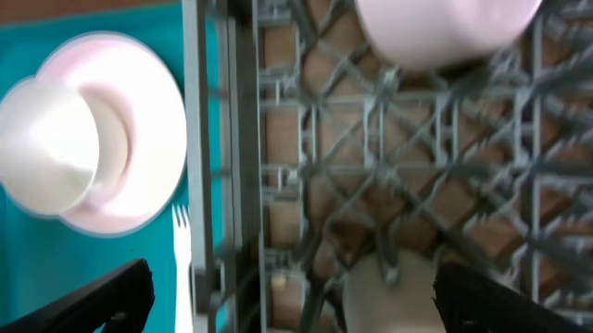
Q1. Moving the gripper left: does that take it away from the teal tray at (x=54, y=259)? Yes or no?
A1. no

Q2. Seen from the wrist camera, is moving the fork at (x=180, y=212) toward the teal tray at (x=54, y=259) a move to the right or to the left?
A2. left

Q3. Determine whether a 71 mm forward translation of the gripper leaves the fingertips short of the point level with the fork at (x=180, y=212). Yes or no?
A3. yes

